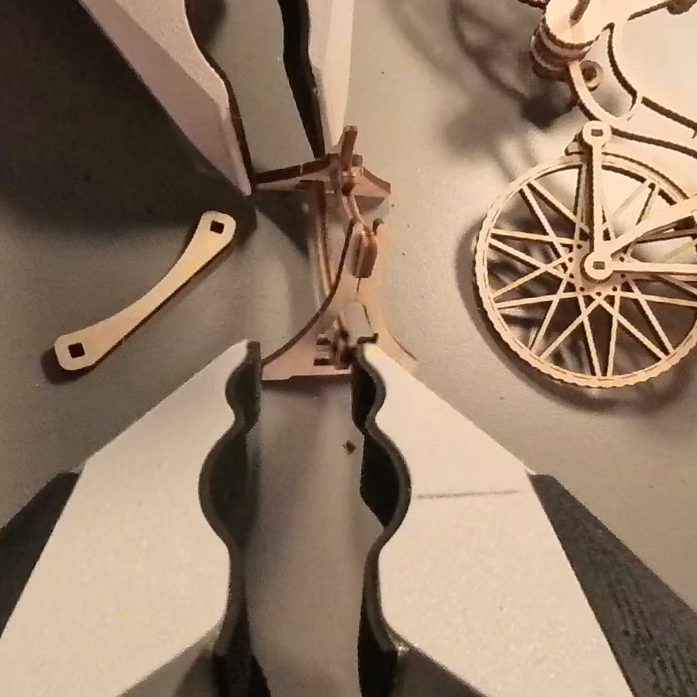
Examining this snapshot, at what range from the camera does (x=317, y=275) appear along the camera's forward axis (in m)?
0.170

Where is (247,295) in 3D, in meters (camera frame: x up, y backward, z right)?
(0.013, -0.163, -0.026)

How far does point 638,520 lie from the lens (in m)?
0.170

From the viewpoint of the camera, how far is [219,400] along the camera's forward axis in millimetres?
110

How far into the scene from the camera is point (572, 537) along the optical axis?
0.084m

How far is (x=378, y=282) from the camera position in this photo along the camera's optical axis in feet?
0.573

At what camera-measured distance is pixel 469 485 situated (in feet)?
0.304

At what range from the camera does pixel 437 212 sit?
189mm

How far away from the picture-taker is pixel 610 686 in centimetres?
6.5

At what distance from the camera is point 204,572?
0.076 meters

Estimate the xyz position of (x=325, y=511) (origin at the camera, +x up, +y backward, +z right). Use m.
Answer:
(-0.039, -0.148, -0.006)

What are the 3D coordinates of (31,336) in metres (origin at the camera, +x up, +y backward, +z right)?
(0.002, -0.144, -0.074)
